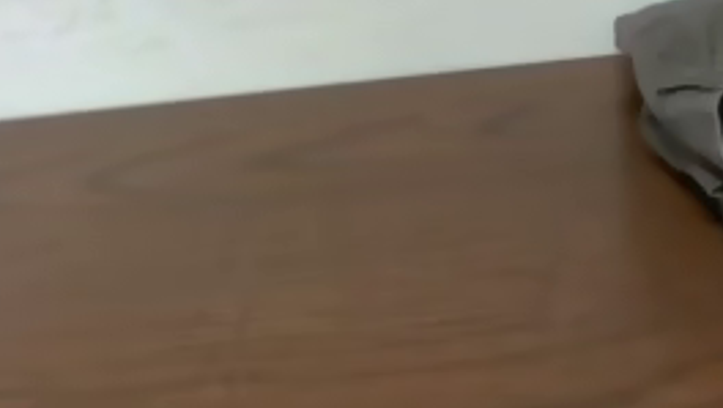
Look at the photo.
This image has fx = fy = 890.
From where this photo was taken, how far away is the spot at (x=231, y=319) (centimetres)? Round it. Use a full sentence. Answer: The estimated depth of the spot at (x=231, y=319) from the camera is 42 cm.
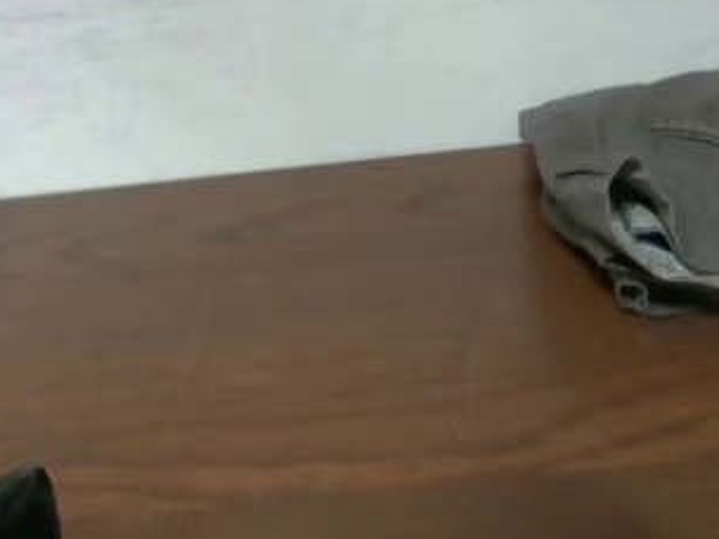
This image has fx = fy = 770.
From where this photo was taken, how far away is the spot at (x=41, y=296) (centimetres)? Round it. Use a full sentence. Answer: The estimated depth of the spot at (x=41, y=296) from the camera is 51 cm.
